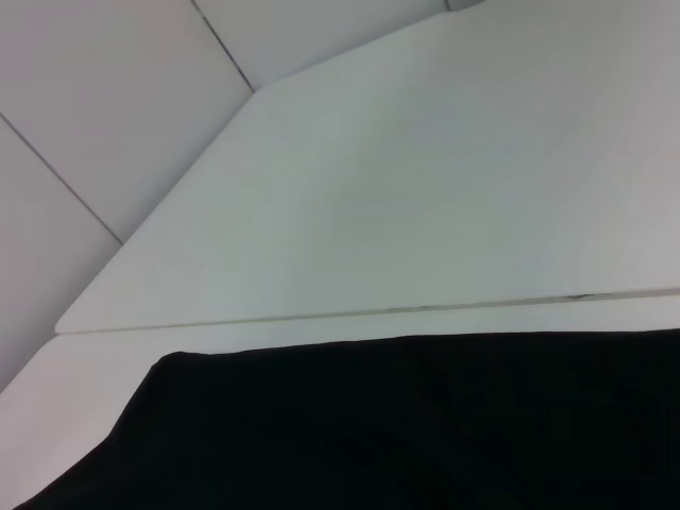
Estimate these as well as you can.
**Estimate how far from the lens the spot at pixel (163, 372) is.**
0.592m.

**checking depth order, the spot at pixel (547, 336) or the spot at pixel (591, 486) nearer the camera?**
The spot at pixel (591, 486).

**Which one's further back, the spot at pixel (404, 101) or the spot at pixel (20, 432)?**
The spot at pixel (404, 101).

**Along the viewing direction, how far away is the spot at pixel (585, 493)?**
0.307m.

